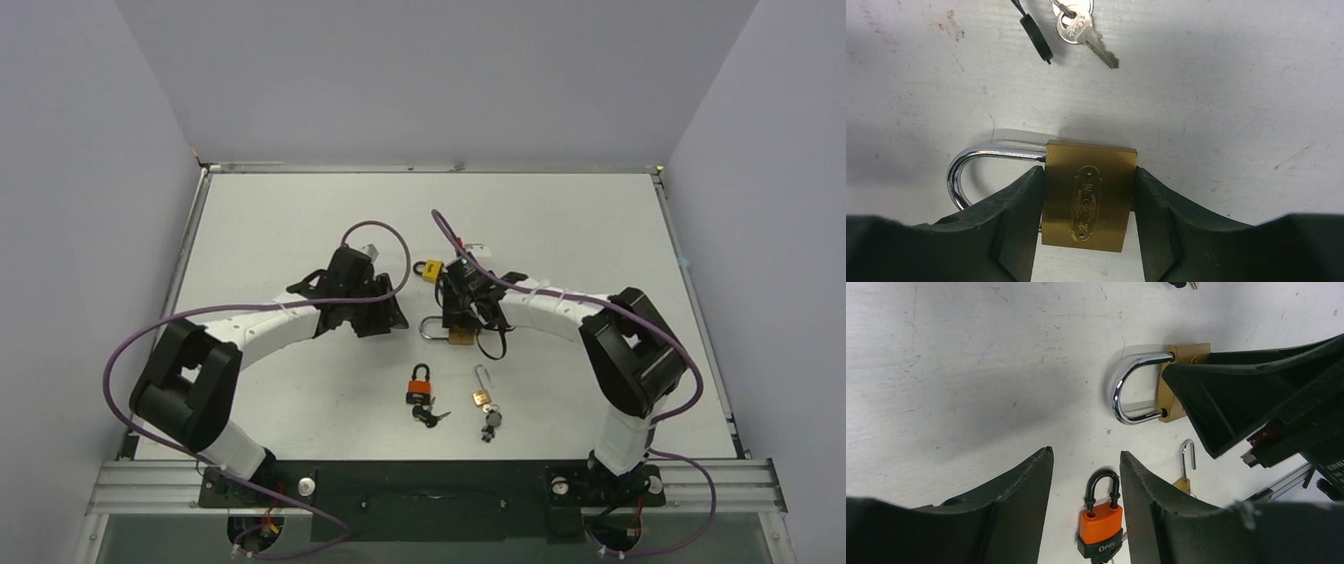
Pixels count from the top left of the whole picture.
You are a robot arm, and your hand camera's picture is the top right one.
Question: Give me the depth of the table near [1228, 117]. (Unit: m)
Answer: 0.138 meters

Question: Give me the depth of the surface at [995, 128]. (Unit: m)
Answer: 0.157 meters

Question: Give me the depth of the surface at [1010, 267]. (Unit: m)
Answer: 0.084 meters

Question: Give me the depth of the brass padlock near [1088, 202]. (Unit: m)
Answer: 0.144 meters

